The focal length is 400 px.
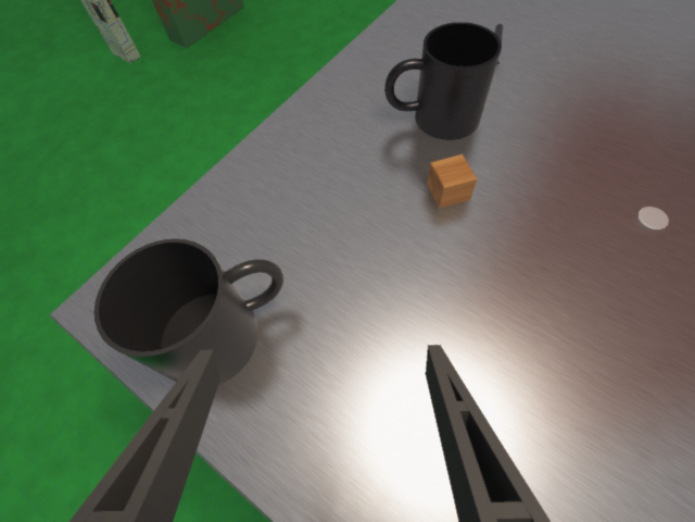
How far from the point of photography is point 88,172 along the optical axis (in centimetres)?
135.2

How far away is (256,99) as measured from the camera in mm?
1487

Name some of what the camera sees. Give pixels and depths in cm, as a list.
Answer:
- coin (653, 218): 37.0 cm
- mug (177, 303): 34.4 cm
- block (451, 181): 36.6 cm

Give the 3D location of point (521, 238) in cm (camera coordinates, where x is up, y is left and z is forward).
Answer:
(2.1, -16.2, 37.0)

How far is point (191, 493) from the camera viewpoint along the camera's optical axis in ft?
2.84

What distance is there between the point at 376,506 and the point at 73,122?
1.74m

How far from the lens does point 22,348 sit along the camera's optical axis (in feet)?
3.45

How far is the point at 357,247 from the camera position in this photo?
375mm

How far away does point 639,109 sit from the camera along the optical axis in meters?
0.44

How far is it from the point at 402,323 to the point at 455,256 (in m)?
0.08

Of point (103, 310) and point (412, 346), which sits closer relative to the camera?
point (103, 310)

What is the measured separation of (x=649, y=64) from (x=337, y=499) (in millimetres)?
582

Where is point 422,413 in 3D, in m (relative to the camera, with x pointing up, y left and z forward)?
(-0.115, -0.057, 0.300)

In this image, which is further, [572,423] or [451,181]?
[451,181]

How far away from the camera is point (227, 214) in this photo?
1.321ft

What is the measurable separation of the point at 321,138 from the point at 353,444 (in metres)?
0.32

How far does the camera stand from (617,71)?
18.70 inches

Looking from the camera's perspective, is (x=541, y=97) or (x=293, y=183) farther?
(x=541, y=97)
